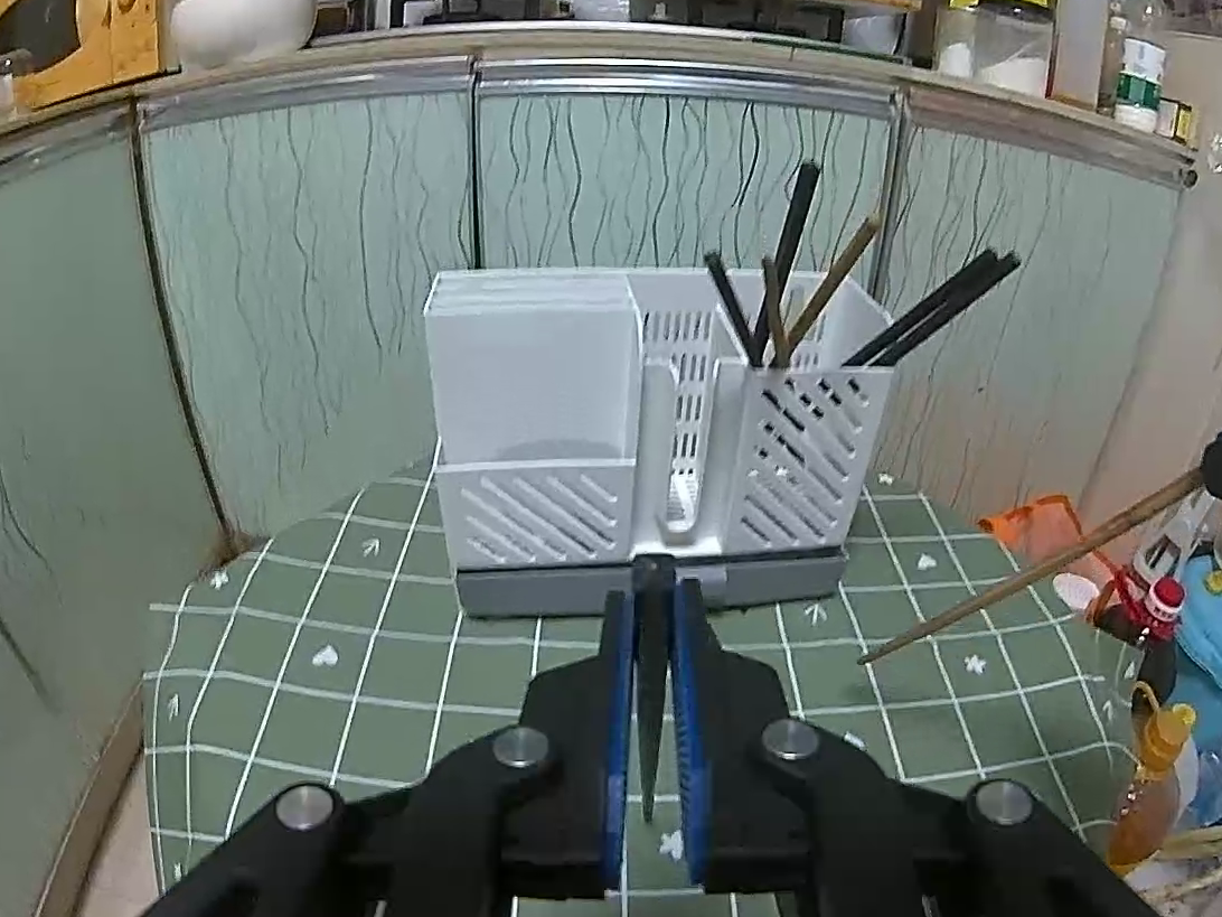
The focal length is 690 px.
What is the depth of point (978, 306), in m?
0.745
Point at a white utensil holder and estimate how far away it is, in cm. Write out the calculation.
Location: (734, 458)
Opposite edges: (439, 422), (886, 404)
Size in pixels = sqrt((886 - 439)^2 + (422 - 404)^2) = 447 px
Real size: about 23.8 cm
Depth = focal length * real size / size in pixels = 690 * 23.8 / 447 = 36.7 cm
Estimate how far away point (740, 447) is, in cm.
35.5
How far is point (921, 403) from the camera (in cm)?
81.9
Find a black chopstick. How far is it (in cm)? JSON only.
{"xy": [809, 170], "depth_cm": 25.6}
